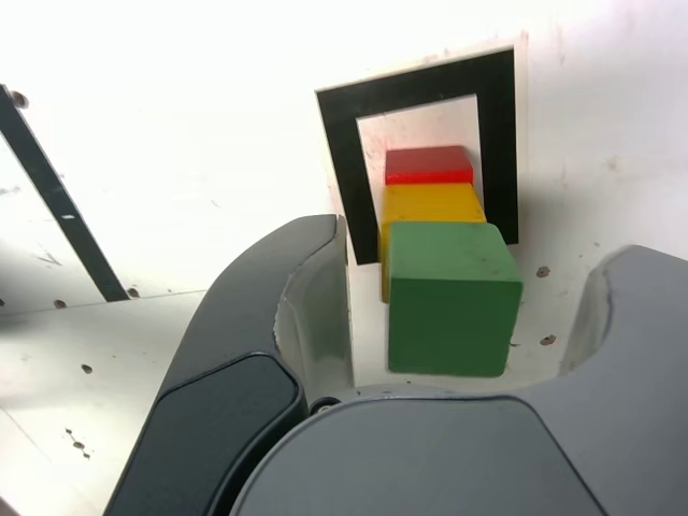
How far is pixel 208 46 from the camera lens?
211mm

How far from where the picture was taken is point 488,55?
19.9cm

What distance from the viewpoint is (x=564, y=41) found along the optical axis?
193mm

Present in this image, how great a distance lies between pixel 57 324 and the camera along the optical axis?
32.4 cm

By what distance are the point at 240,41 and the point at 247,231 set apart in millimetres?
107

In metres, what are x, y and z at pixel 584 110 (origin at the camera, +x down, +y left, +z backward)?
(-0.074, -0.121, -0.207)

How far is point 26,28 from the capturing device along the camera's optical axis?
0.22m

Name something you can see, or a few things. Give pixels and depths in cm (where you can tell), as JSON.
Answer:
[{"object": "yellow cube", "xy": [431, 202], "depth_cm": 17.3}, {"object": "red cube", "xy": [428, 163], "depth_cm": 20.2}, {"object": "green cube", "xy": [452, 295]}]

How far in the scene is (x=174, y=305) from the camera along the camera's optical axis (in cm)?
30.1

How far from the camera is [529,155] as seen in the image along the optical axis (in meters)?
0.22

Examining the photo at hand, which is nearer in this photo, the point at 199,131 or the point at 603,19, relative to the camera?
the point at 603,19

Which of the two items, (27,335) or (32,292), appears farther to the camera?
(27,335)

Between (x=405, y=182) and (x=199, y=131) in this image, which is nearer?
(x=405, y=182)

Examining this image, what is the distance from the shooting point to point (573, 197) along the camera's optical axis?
0.23 m

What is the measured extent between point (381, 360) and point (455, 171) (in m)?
0.17

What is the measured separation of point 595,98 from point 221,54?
187 mm

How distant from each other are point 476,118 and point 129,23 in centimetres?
18.2

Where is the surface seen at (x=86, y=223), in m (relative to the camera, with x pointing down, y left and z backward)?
(-0.023, 0.167, -0.273)
